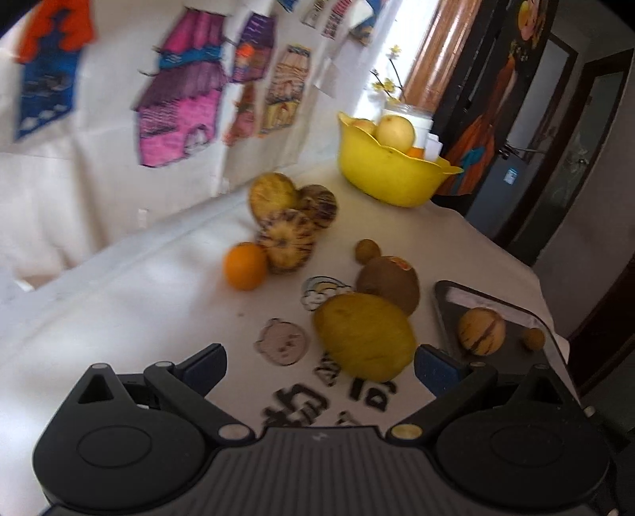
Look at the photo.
Operator: Is point 136,224 farther from the camera than point 317,187, or is it the other way around?
A. point 317,187
B. point 136,224
Robot: A.
Operator: Is point 283,366 farther from the camera than point 306,87, or is it the other way around?
A. point 283,366
B. point 306,87
Robot: B.
Operator: Judging from the image, how far is point 286,373 from point 306,87?
A. 0.173 meters
B. 0.300 meters
Robot: B.
Operator: Estimate the camera's range to point 189,304.
A. 0.373 meters
B. 0.096 meters
C. 0.189 meters
Robot: C.
Operator: camera to point 286,373 distance pls
A. 0.178 meters
B. 0.374 meters
C. 0.085 meters
Robot: A.
Operator: Camera-to-point 341,322 range?
A. 0.083 meters
B. 0.176 meters
Robot: B.
